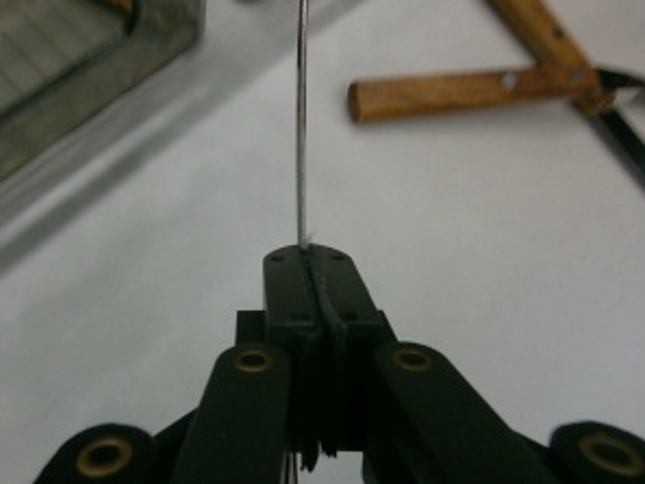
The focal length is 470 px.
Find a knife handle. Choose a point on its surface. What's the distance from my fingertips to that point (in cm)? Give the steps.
Where the fingertips would meet: at (304, 283), depth ≈ 11.4 cm
Knife handle: at (391, 98), depth ≈ 17.7 cm
Forward = object depth - fingertip depth = 17.7 - 11.4 = 6.3 cm
Right of the fingertips ≈ 3.8 cm
Down from the fingertips ≈ -6.5 cm
Total distance = sqrt(forward^2 + right^2 + down^2) = sqrt(6.3^2 + 3.8^2 + (-6.5)^2) = 9.8 cm
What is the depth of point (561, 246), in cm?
18.7
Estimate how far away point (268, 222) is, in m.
0.170
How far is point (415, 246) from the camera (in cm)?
17.7
